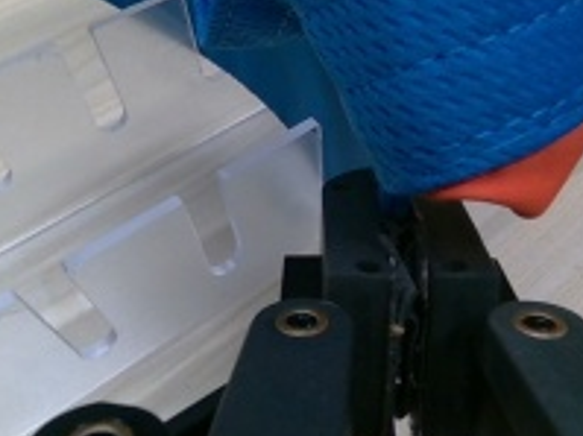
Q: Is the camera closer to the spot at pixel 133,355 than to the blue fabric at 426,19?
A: no
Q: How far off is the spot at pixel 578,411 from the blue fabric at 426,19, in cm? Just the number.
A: 4.4
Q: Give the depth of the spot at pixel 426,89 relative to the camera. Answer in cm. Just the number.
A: 7.4
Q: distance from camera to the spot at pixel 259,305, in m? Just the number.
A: 0.203
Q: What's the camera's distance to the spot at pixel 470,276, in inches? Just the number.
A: 3.1
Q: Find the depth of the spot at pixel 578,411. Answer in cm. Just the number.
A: 5.9
